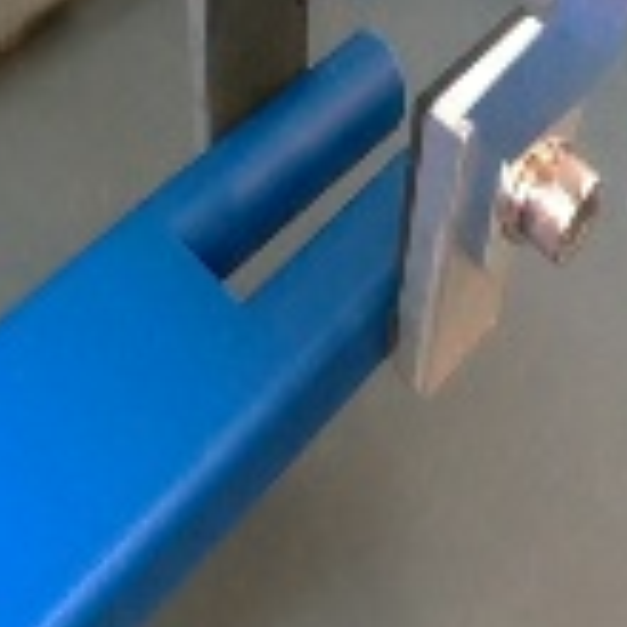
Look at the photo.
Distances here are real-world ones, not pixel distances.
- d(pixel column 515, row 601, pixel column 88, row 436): 0.09 m
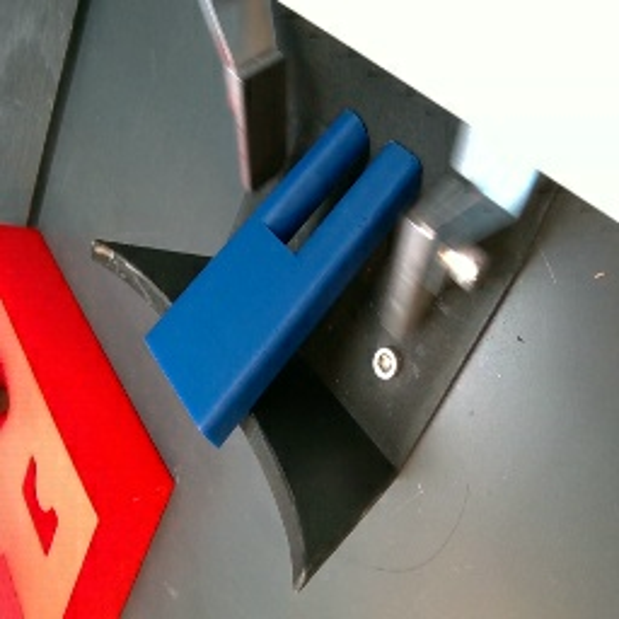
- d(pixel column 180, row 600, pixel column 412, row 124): 0.24 m
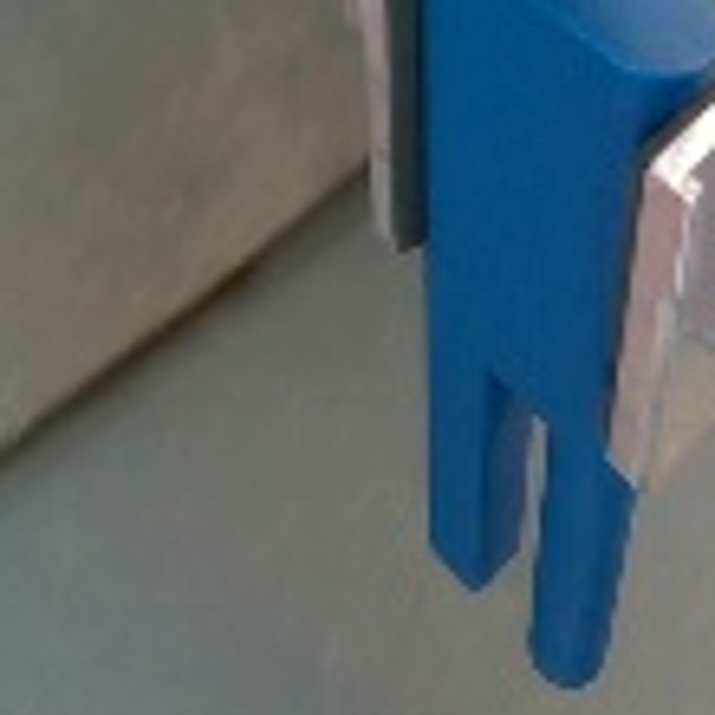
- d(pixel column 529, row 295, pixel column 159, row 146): 0.17 m
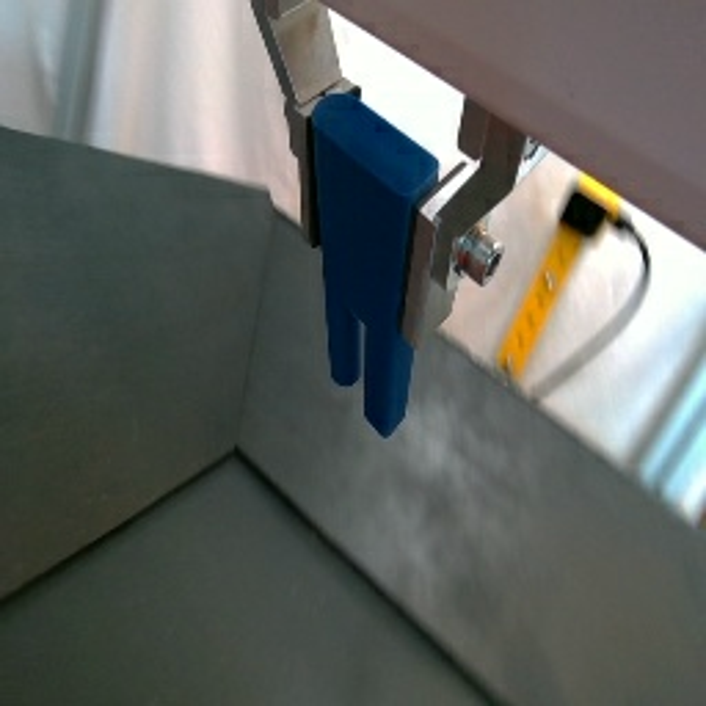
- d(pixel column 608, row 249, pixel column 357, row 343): 0.43 m
